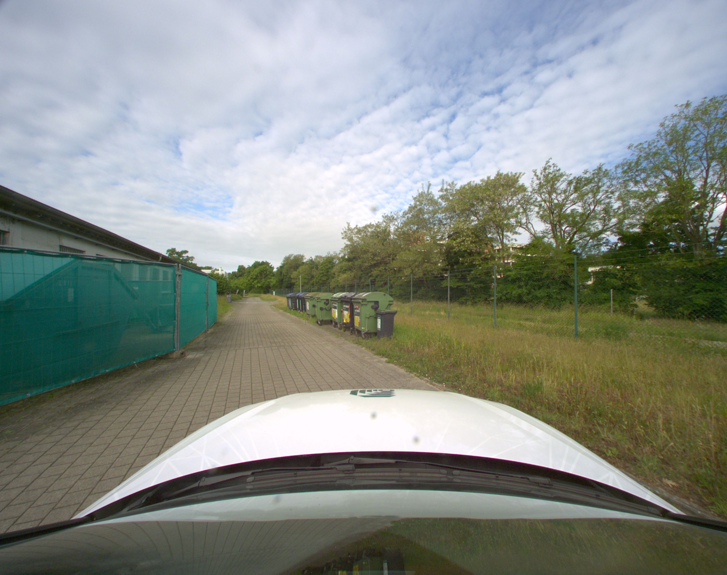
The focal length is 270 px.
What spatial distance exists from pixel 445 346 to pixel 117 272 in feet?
20.1

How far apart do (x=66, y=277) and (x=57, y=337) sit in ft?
2.73

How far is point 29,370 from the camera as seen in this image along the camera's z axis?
344 centimetres

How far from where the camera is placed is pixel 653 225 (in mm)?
16109

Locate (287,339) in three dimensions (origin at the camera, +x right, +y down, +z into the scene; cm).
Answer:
(-241, 157, 805)

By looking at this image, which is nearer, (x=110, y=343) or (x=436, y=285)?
(x=110, y=343)

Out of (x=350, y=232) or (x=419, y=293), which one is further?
(x=350, y=232)

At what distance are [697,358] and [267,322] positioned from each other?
13.5m

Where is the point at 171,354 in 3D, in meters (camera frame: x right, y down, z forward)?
(-4.19, 1.44, 5.79)

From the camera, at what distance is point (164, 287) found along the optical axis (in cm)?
549

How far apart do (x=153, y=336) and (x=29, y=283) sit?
202cm

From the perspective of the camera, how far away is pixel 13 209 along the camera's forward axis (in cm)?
774

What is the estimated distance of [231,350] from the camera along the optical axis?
648 centimetres

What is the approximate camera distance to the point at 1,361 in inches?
126

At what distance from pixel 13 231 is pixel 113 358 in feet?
20.5

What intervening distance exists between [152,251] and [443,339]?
1894 cm

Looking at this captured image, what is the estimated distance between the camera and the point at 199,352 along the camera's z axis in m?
6.25

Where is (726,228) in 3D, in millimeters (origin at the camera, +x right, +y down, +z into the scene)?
(19257, -3025, 14648)

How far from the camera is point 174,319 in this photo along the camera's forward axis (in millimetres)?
5724

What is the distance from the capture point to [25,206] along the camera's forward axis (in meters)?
7.81

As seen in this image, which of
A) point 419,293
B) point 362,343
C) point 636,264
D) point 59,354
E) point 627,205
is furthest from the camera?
point 419,293

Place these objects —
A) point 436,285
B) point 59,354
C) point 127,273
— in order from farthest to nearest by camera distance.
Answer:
point 436,285
point 127,273
point 59,354

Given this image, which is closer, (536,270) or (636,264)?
(636,264)
